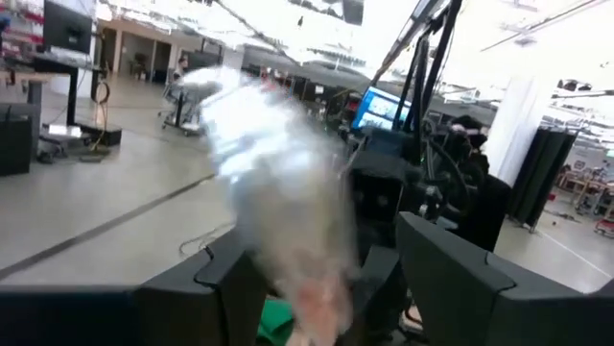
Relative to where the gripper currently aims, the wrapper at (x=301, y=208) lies 0.5 inches left and 0.7 inches up.
